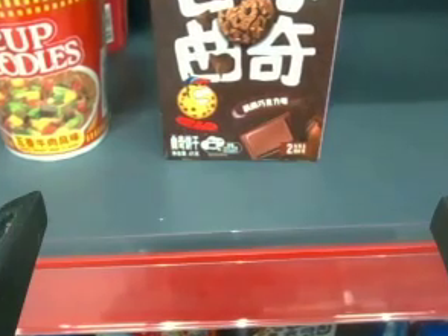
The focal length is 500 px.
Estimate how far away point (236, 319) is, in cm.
24.3
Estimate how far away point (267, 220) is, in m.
0.242
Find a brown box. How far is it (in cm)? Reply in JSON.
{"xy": [244, 51], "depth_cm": 23.7}
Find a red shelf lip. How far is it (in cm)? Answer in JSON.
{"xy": [200, 289], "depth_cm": 23.7}
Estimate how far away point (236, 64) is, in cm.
24.2
